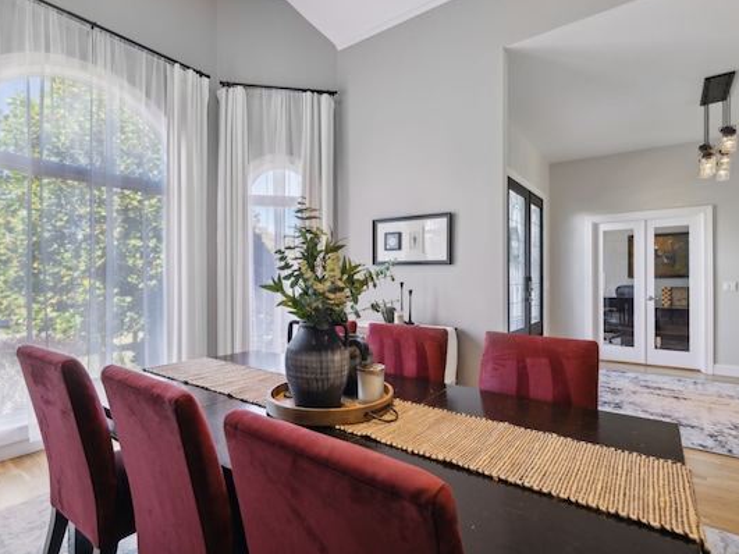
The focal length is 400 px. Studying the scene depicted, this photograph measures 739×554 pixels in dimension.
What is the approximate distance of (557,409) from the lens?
141cm

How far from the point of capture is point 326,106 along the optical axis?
3866 mm

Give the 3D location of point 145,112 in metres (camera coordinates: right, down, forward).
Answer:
(-1.74, -1.28, 3.17)

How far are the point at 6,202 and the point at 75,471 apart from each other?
2.12 m

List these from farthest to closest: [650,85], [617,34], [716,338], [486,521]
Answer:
1. [716,338]
2. [650,85]
3. [617,34]
4. [486,521]

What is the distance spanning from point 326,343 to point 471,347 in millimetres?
2036

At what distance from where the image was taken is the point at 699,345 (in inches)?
192

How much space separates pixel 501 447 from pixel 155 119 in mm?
3428

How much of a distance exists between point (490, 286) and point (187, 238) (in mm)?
2463

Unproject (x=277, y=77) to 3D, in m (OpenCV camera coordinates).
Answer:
(-0.88, -1.90, 3.88)

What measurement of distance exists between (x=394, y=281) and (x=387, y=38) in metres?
2.16

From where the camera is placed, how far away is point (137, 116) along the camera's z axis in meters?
3.14

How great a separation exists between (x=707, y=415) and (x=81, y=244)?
16.7ft

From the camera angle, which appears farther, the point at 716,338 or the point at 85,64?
the point at 716,338

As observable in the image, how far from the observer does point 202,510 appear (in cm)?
92

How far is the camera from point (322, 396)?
4.21 ft

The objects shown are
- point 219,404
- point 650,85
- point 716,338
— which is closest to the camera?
point 219,404

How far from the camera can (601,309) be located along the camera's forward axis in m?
5.49

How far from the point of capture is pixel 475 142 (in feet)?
10.1

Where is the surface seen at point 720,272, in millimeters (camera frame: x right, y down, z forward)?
(4167, -55, 4754)

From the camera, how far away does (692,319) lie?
4946mm

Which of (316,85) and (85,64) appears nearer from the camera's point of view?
(85,64)

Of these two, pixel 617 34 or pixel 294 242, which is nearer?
pixel 617 34
